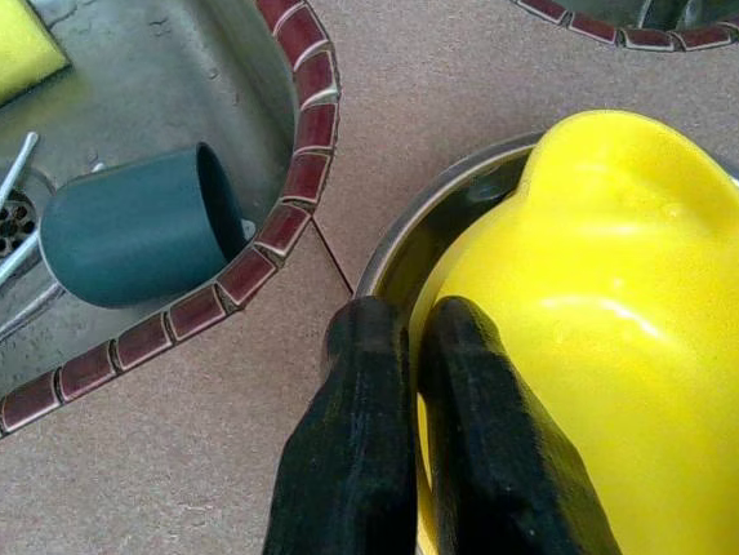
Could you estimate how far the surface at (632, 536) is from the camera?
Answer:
13.0 cm.
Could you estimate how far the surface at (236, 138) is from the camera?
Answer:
33.4 cm.
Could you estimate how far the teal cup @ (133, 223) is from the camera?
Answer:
25.2 cm.
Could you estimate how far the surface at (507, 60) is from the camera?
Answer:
17.6 cm.
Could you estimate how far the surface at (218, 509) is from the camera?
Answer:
14.9 cm.
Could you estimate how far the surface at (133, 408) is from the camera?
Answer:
15.7 cm.
